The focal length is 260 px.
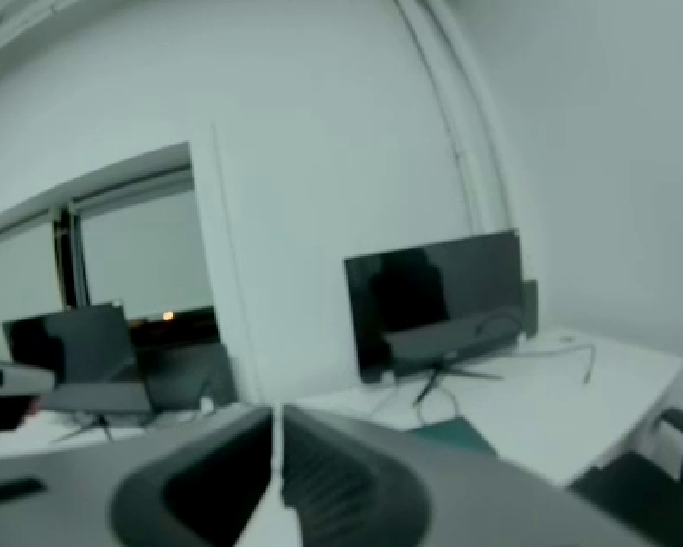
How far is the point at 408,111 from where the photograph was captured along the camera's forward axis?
1068 millimetres

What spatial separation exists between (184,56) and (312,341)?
1.387 m

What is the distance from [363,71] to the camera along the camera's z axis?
1.027 m

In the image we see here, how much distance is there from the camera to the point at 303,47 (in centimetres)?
97.0

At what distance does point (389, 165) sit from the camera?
1038mm

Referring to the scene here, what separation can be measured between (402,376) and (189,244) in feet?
3.314

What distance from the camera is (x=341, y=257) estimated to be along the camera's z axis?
986mm

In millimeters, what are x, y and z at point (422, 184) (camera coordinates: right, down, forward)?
(341, -362, 1071)

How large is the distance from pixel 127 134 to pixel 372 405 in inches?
55.90

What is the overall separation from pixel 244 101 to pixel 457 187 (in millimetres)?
958

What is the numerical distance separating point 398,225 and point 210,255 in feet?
2.379

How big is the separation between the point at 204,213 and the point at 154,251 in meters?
0.382

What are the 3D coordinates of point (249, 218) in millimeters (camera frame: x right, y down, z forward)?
(-330, -205, 908)

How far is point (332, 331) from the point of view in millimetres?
977

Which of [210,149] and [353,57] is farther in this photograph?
[353,57]

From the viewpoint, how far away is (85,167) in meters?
0.719

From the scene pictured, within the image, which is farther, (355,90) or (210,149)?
(355,90)

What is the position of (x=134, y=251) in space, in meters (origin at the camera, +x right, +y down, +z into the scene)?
(-0.934, -0.109, 0.949)

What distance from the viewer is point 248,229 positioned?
0.906 metres

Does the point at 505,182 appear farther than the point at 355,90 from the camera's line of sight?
Yes

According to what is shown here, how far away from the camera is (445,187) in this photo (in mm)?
1097
